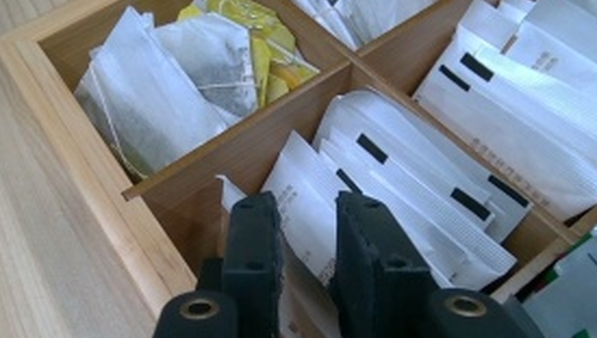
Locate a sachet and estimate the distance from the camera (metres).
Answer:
[300,202], 0.132 metres

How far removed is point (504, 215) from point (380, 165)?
3.1cm

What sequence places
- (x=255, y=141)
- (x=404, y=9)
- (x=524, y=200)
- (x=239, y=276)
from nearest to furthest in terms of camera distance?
(x=239, y=276)
(x=524, y=200)
(x=255, y=141)
(x=404, y=9)

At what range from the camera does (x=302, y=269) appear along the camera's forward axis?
0.114 metres

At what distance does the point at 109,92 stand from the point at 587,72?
0.134 m

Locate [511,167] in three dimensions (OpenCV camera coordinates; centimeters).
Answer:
(5.2, 0.0, 11.9)

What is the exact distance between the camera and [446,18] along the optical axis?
0.147 m

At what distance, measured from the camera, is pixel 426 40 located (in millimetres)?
146

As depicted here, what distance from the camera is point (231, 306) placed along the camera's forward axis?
0.213 feet

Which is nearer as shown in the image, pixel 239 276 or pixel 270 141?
pixel 239 276

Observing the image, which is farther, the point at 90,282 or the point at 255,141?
the point at 90,282

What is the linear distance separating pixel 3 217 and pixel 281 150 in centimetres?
13.7

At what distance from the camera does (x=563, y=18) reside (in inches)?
5.28

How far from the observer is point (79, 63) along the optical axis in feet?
0.497

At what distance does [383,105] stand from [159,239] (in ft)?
0.215

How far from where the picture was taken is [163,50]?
135 millimetres

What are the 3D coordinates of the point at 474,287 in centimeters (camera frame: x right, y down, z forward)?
(4.0, 2.7, 11.0)

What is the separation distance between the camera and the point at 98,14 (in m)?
0.149
